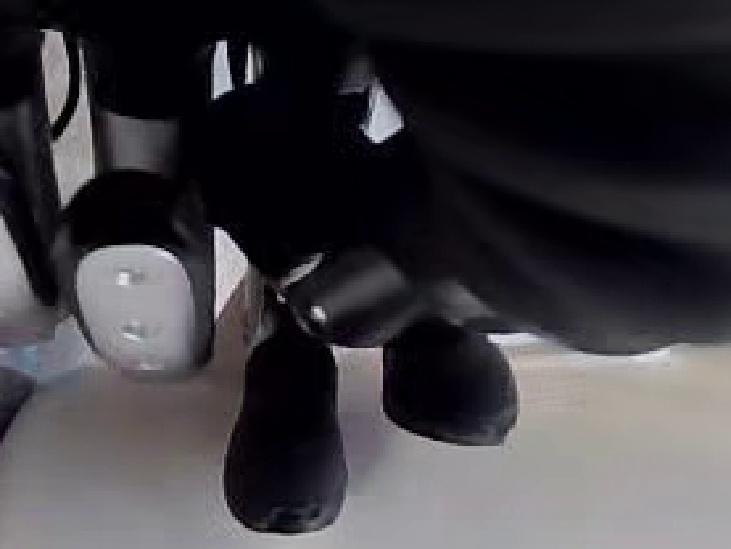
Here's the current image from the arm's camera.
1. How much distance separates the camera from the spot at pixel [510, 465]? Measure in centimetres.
10.2 cm
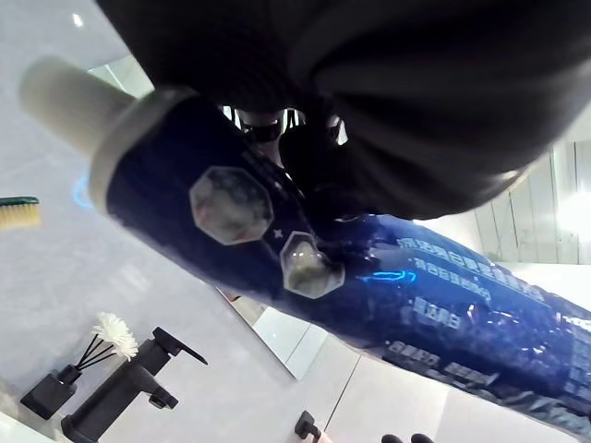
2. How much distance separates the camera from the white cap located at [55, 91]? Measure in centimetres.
6.5 cm
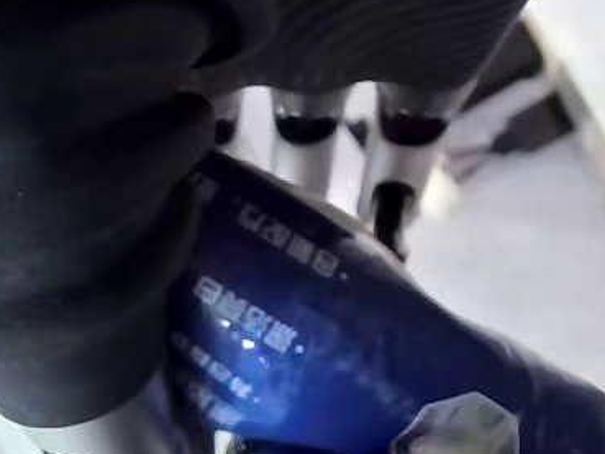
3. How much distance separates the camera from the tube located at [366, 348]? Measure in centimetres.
8.0 cm
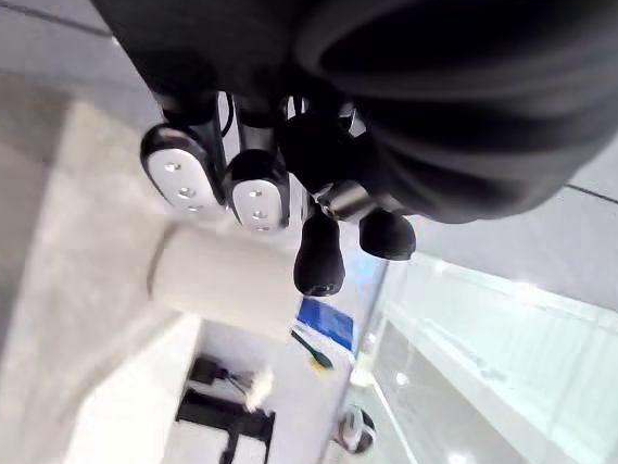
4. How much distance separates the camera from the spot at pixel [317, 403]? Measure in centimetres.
61.9 cm
